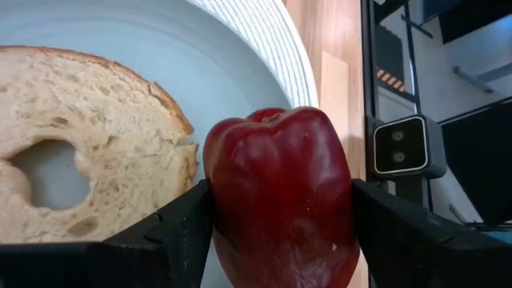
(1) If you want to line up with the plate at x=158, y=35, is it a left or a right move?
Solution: left
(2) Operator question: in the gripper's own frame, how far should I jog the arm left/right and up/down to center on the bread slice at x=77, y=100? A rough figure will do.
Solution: left: 9 centimetres, up: 4 centimetres
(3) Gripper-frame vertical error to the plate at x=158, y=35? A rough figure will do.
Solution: up: 7 centimetres
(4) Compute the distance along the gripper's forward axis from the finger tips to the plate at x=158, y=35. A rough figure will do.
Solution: 7 centimetres
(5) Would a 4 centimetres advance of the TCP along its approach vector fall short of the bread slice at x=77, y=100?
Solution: no
